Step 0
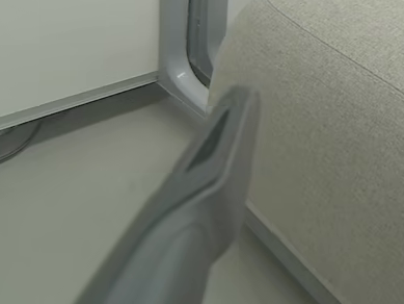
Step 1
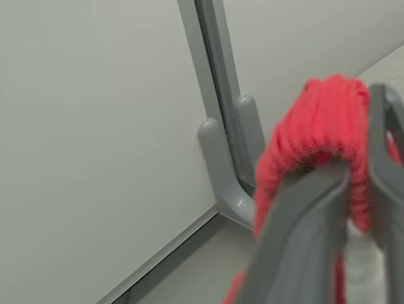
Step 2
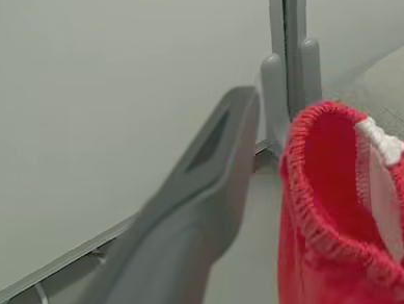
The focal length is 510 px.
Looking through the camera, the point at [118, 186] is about 78.1 cm away.
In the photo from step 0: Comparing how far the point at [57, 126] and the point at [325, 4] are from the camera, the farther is the point at [57, 126].
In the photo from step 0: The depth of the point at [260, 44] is 50.1 cm.
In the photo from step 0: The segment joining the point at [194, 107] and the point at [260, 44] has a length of 33.0 cm.
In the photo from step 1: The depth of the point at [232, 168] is 90.0 cm.
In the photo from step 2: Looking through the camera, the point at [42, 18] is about 60.7 cm away.
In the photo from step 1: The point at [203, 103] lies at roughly 82.2 cm from the camera.
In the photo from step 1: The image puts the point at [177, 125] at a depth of 80.6 cm.
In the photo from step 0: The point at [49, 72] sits 75.8 cm from the camera.
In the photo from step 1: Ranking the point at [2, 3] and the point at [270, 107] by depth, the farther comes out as the point at [270, 107].
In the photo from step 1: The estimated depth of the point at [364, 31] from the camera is 100.7 cm.
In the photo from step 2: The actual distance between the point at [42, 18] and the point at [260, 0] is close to 28.8 cm.
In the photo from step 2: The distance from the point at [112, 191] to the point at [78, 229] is 6.4 cm.
